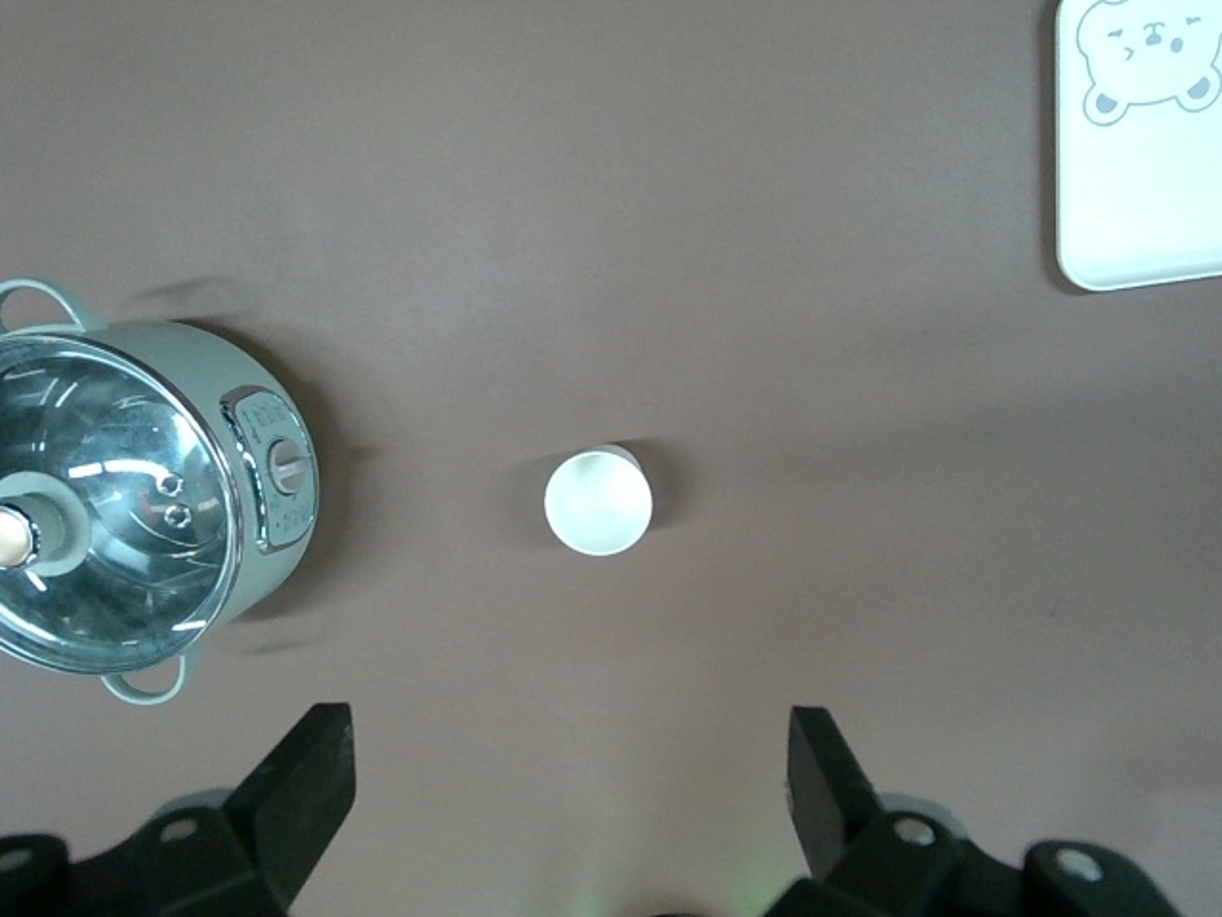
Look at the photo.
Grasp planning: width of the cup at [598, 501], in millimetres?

The physical width of the cup at [598, 501] comes out to 78 millimetres.

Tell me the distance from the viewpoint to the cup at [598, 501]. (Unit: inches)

The cup at [598, 501] is at a depth of 21.9 inches.

